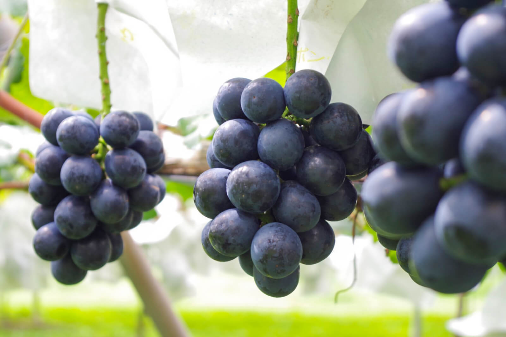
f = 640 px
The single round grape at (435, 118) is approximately 2.6 cm in width.
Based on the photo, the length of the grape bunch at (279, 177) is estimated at 12.2 cm.
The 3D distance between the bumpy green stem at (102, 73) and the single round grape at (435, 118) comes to 30.6 cm.
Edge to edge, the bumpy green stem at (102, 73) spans 0.6 cm.
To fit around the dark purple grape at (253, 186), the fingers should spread 2.7 cm.
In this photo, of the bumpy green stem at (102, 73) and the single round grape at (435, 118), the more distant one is the bumpy green stem.
